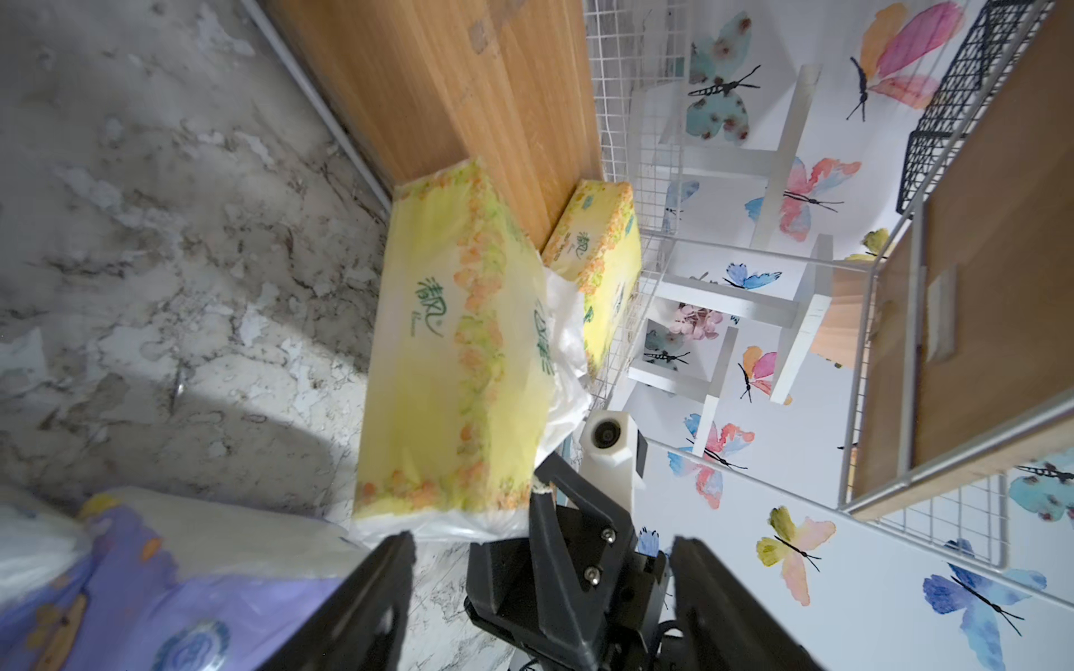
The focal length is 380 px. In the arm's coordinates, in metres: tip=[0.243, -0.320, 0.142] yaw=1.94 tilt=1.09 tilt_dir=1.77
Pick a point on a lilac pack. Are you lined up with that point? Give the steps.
Lilac pack: at (174, 593)
Going straight down, the gripper lands at: (408, 479)
Offset right in the picture: about -0.048 m
Offset up in the picture: about 0.001 m
Picture right, in the arm's axes = (cos(yaw), sin(yaw)) = (cos(1.94), sin(1.94)) = (-0.361, 0.933)
Picture up, in the arm's axes = (-sin(yaw), cos(yaw)) = (-0.933, -0.361)
Move = offset right * picture right + offset up * picture up = -0.048 * (-0.361, 0.933) + 0.001 * (-0.933, -0.361) = (0.016, -0.045) m
Goal = tip + move = (0.243, -0.320) + (0.016, -0.045) = (0.259, -0.365) m
Distance to move = sqrt(0.016^2 + (-0.045)^2) = 0.048 m
Lined up (within 0.02 m)? 0.048 >= 0.02, so no
